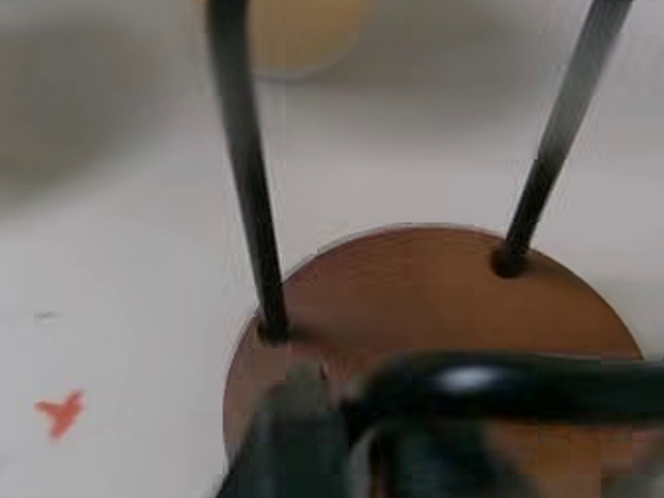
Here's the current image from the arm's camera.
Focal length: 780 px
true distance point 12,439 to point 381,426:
6 inches
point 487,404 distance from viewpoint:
3 inches
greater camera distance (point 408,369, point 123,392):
point 123,392
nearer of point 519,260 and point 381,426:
point 381,426
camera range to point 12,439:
8 inches
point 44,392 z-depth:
8 inches
